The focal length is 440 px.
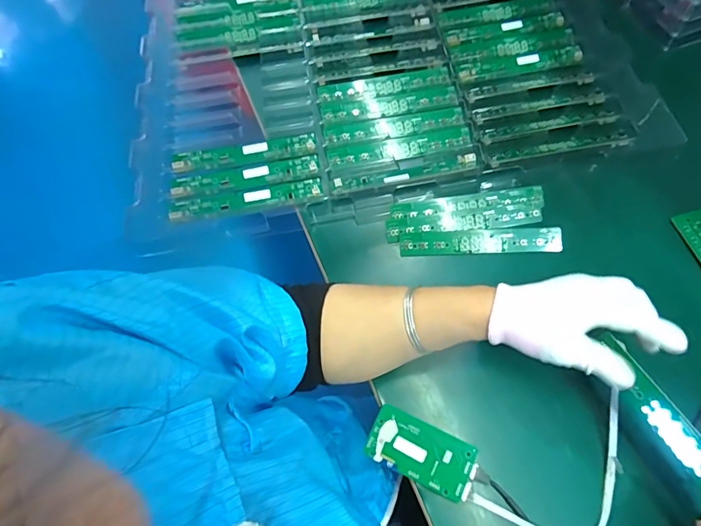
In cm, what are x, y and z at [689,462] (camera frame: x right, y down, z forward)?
(25.3, 14.9, 29.6)

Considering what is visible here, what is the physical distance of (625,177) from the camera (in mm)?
483

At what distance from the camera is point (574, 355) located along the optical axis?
1.098 feet

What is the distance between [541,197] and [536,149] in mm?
69

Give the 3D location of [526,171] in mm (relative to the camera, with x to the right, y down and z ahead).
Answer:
(211, -108, 498)

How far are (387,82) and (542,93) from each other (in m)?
0.207

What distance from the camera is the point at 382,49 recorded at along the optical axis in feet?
2.068

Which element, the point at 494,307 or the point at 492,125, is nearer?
the point at 494,307

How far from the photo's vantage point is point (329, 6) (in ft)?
2.212

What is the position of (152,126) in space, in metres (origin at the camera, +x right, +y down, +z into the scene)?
(-0.244, -0.172, 0.595)

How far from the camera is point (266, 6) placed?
690 mm

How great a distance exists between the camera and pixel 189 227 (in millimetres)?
532

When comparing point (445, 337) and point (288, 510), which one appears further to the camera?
point (445, 337)

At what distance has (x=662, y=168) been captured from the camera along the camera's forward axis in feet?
1.585

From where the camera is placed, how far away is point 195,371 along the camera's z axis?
0.849ft

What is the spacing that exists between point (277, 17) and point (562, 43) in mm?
413

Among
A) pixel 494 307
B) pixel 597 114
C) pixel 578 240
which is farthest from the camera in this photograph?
pixel 597 114

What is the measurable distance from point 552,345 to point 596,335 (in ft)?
0.115

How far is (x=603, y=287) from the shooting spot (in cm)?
34.2

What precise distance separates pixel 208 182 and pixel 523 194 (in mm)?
375

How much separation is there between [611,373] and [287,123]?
468 mm

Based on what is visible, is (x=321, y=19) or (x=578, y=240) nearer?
(x=578, y=240)

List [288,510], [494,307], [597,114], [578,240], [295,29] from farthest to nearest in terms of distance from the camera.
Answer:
[295,29], [597,114], [578,240], [494,307], [288,510]
